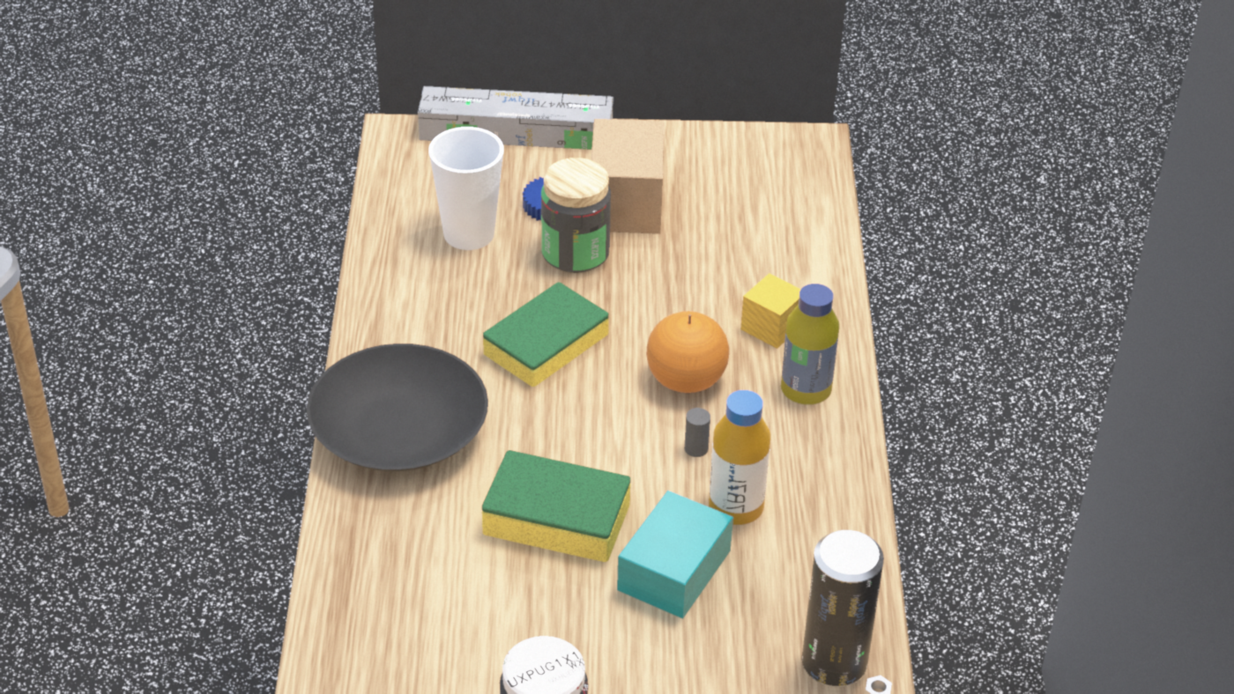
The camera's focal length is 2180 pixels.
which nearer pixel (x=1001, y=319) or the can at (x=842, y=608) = the can at (x=842, y=608)
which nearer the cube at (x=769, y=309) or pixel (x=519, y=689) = pixel (x=519, y=689)
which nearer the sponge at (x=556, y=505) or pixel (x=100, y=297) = the sponge at (x=556, y=505)
